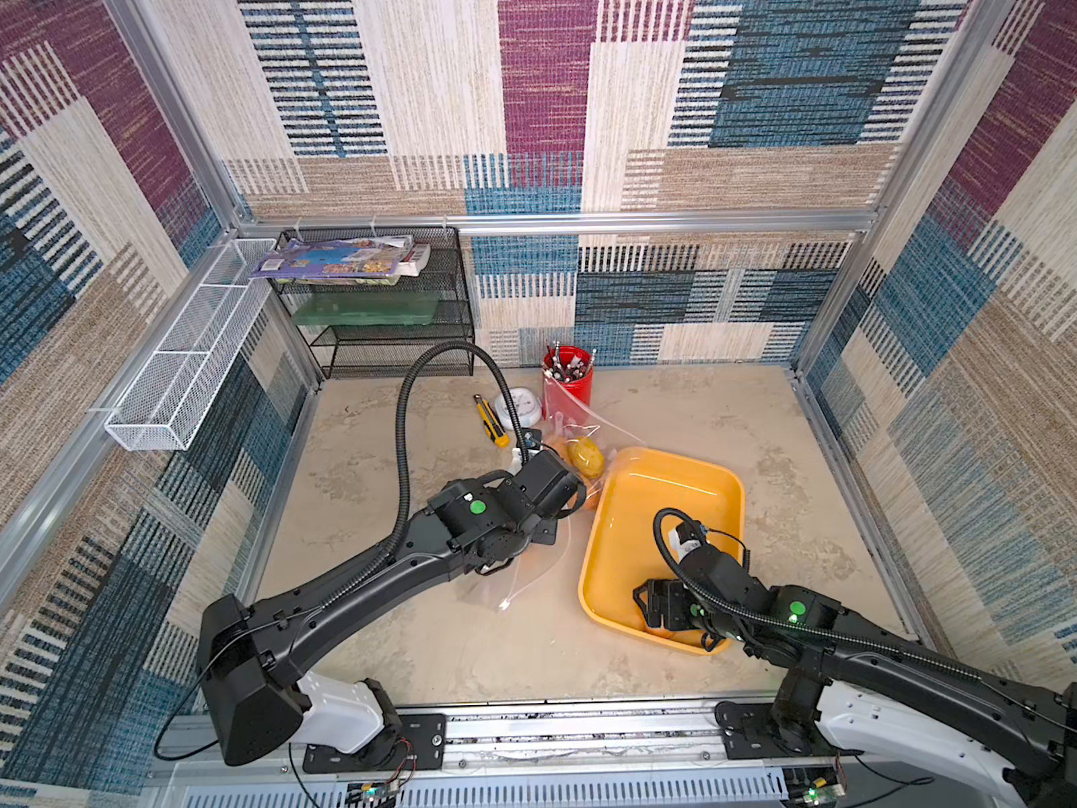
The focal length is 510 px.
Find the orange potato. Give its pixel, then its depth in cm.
(557, 441), 98.4 cm
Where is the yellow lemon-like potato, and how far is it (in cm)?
(585, 456), 95.6 cm
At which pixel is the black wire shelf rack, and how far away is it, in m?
(379, 301), 1.053 m
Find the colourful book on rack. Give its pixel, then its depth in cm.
(365, 259), 83.1 cm
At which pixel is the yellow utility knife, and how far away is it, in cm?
(492, 425), 110.2 cm
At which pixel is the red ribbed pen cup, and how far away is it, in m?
(567, 370), 1.015 m
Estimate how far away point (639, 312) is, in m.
1.159
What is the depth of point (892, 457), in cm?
97.1
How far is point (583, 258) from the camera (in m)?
1.046
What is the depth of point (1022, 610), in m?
0.711
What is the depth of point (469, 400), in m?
1.170
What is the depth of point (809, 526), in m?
0.971
